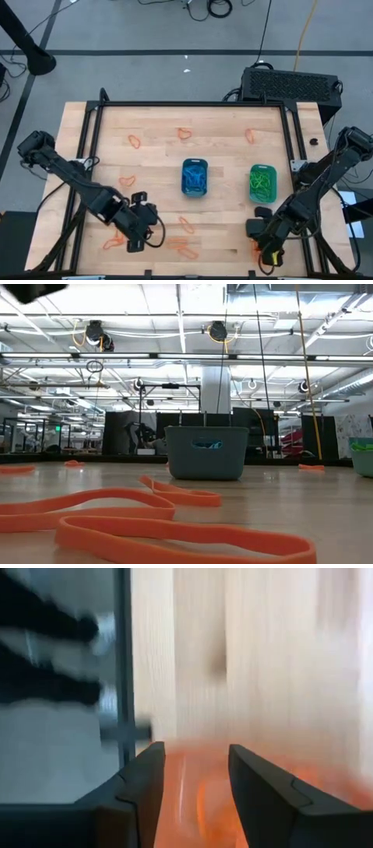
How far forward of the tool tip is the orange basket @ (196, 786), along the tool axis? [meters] 0.090 m
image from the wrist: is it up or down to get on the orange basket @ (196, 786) down
